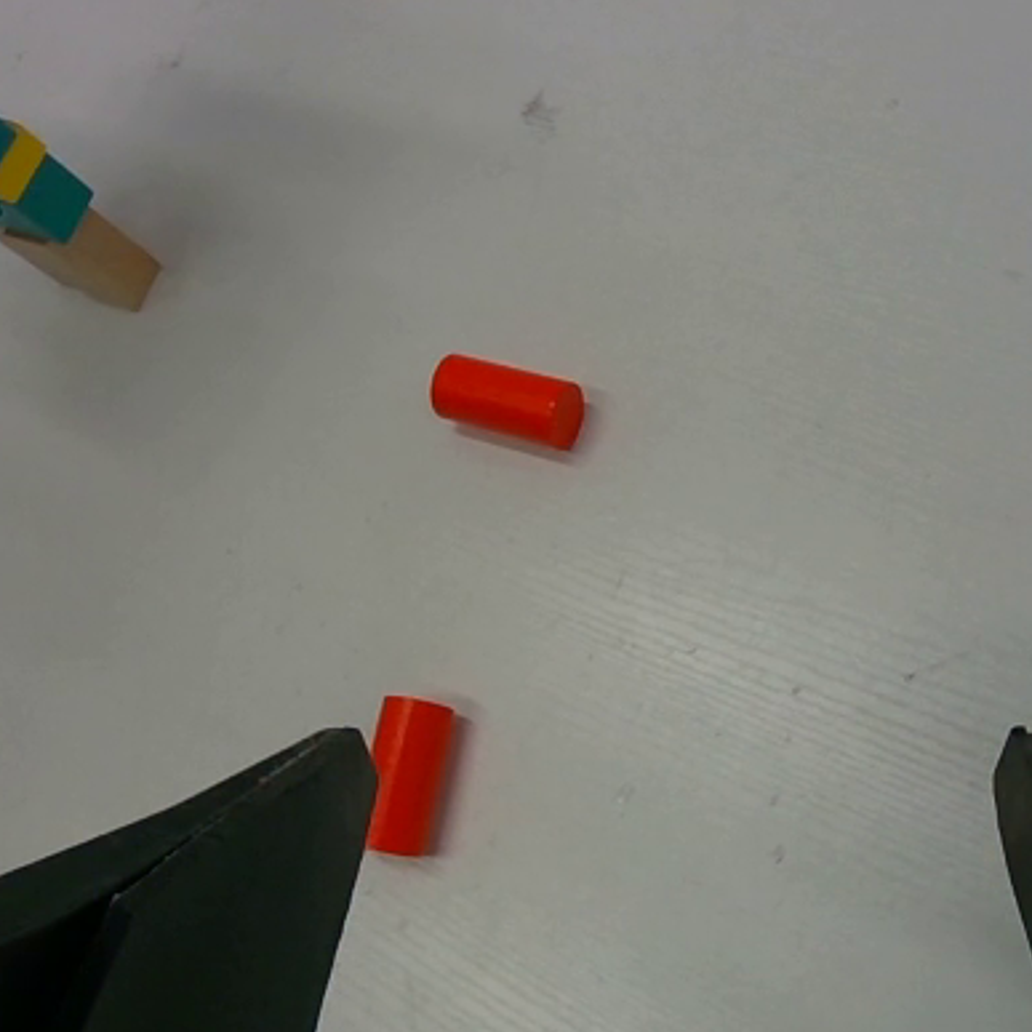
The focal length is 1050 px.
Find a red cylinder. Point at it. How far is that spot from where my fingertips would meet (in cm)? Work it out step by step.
Where the fingertips would meet: pixel (676, 754), depth ~ 14.9 cm
Red cylinder: pixel (486, 396), depth ~ 36.1 cm
Ahead = object depth - fingertip depth = 36.1 - 14.9 = 21.2 cm
Right of the fingertips ~ -6.5 cm
Down from the fingertips ~ -9.3 cm
Distance = sqrt(ahead**2 + right**2 + down**2) = sqrt(21.2**2 + (-6.5)**2 + (-9.3)**2) = 24.0 cm
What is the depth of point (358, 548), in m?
0.384
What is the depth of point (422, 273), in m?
0.410
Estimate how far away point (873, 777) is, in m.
0.317
